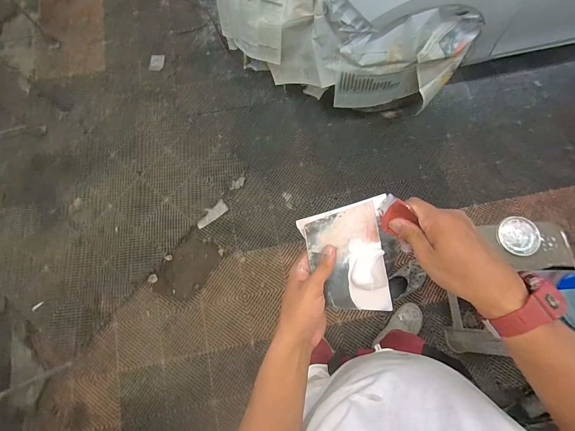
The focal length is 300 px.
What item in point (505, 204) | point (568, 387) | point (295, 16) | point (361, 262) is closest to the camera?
point (568, 387)

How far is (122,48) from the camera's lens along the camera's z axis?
182.2 cm

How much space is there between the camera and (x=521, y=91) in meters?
1.71

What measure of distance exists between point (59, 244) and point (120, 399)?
79.4 cm

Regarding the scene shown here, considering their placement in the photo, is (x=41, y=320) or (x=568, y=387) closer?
(x=568, y=387)

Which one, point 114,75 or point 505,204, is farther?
point 114,75

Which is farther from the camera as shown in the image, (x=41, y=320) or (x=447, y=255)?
(x=41, y=320)

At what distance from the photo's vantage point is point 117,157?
157.8cm

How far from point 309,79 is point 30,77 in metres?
1.59

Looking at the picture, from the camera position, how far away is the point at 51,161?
1622 mm

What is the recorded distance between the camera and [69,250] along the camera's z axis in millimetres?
1483

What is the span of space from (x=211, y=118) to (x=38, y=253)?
3.587 feet

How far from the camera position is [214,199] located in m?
1.55

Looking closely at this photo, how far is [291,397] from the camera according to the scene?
0.36 metres

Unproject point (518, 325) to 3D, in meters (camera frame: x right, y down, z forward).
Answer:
(0.227, 0.108, 0.297)

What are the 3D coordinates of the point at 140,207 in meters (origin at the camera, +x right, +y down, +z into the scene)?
(-0.741, -0.042, 1.524)

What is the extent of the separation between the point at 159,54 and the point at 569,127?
233.9 cm

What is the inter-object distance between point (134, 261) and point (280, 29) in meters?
1.23

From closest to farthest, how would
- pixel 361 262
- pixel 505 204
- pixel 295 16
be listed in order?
pixel 361 262 → pixel 295 16 → pixel 505 204

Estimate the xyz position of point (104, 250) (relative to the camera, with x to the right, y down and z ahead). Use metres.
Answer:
(-0.887, 0.169, 1.468)

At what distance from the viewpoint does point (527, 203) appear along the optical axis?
4.974ft

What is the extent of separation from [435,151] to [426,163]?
3.33 inches

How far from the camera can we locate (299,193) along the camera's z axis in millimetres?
1568
